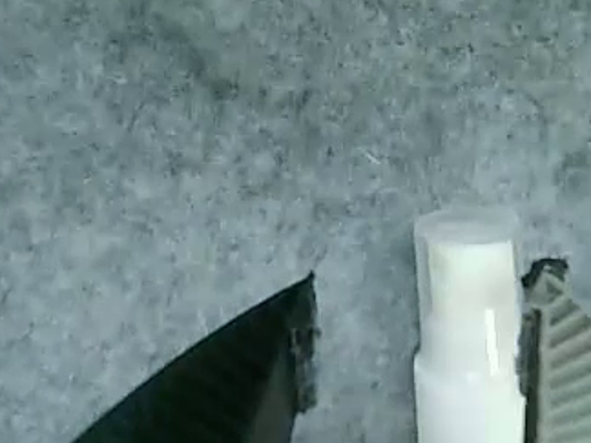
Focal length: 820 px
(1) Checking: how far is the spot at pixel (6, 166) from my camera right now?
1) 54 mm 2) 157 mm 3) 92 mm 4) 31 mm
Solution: 2
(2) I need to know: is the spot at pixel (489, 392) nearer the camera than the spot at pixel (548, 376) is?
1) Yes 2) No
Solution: 2
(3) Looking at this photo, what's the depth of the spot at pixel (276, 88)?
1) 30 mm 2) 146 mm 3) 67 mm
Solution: 2
